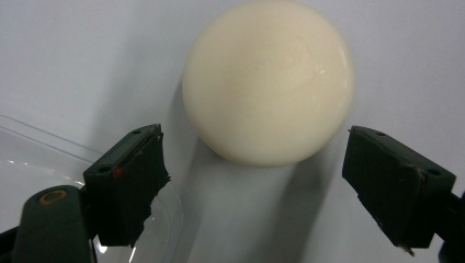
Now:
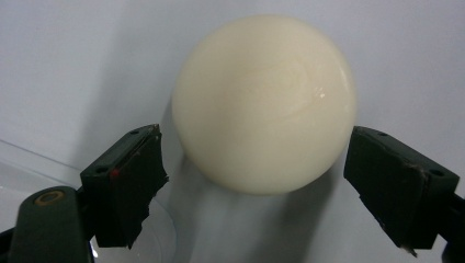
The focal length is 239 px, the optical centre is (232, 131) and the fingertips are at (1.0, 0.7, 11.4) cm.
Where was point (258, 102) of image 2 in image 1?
[262, 78]
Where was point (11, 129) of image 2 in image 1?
[30, 112]
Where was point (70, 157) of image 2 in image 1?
[86, 138]
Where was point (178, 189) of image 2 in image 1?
[186, 169]
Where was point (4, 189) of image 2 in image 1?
[27, 165]
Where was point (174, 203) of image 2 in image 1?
[182, 183]
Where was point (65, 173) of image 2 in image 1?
[81, 153]
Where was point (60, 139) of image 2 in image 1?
[76, 122]
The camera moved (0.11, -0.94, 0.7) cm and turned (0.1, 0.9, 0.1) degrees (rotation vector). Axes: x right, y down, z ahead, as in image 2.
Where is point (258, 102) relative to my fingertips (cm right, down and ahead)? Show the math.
Match in image 1: (262, 78)
Lens distortion: small
Corrected for the turn = (262, 78) rotated by (-0.1, -0.9, -0.1) degrees = (258, 78)
Shift in y = 78 - 102 = -24 px
Pixels from centre = 78 - 131 = -53 px
Depth = (focal length * move down - pixels from centre * move ahead) / shift = (239 * (-0.94) - (-53) * 0.7) / (-24) = (-224.66 - (-37.1)) / (-24) = -187.56 / (-24) = 7.8 cm
Right of the camera = (x - centre x) * depth / focal length = (258 - 232) * 7.8 / 239 = 0.8 cm
Down from the camera = (y - centre y) * depth / focal length = (102 - 131) * 7.8 / 239 = -0.9 cm
From the fingertips = (right, down, depth) - fingertips = (0.8, -0.9, 7.8) - (1.0, 0.7, 11.4) = (-0.2, -1.6, -3.6) cm
Between the fingers? no
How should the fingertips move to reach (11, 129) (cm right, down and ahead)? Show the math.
Match in image 1: (30, 112)
Lens distortion: small
Corrected for the turn = (30, 112) rotated by (-0.1, -0.9, -0.1) degrees = (23, 113)
Shift in y = 113 - 129 = -16 px
Pixels from centre = 113 - 131 = -18 px
Depth = (focal length * move down - pixels from centre * move ahead) / shift = (239 * (-0.94) - (-18) * 0.7) / (-16) = (-224.66 - (-12.6)) / (-16) = -212.06 / (-16) = 13.3 cm
Right of the camera ~ -12.5 cm
Down from the camera ~ -0.1 cm
From the fingertips = (right, down, depth) - fingertips = (-12.5, -0.1, 13.3) - (1.0, 0.7, 11.4) = (-13.5, -0.8, 1.9) cm
Between the fingers? no
